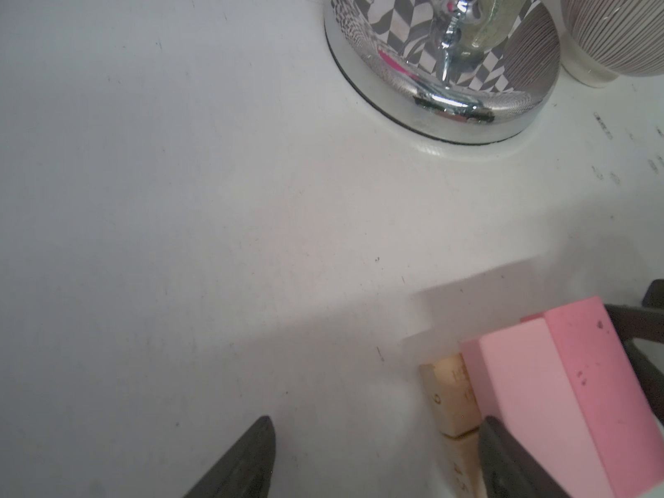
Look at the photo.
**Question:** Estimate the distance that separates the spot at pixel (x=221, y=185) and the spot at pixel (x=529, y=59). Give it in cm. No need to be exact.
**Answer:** 20cm

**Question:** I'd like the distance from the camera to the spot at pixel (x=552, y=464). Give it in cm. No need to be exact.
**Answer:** 7cm

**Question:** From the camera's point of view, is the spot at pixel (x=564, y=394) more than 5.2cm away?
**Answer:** yes

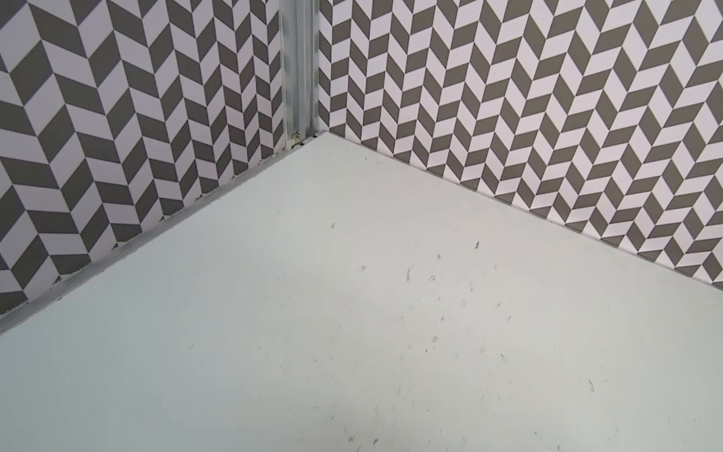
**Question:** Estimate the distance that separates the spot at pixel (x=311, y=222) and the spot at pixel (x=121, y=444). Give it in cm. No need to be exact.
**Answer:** 21cm

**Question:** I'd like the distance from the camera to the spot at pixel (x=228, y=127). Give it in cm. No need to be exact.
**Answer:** 50cm

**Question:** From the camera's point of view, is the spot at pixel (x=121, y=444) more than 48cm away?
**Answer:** no

